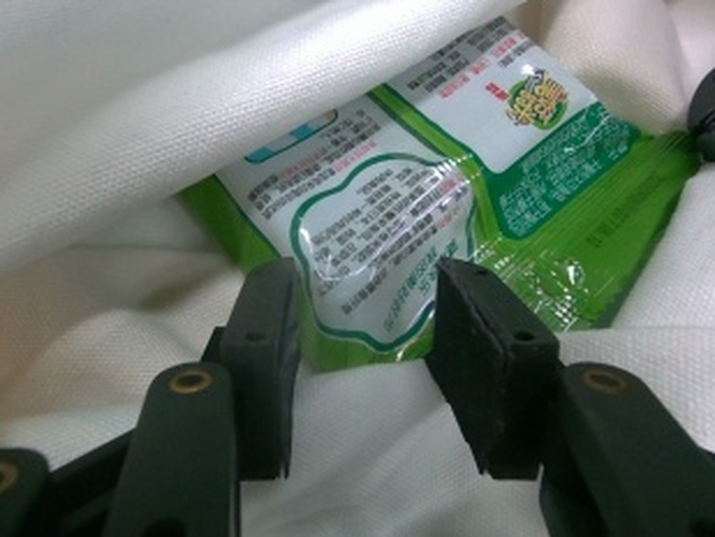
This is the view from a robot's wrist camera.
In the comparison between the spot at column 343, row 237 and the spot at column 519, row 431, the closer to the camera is the spot at column 519, row 431.
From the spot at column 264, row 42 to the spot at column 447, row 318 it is 6.6 cm.
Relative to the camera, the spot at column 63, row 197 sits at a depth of 8.6 cm.
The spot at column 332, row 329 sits 10.5 cm from the camera.
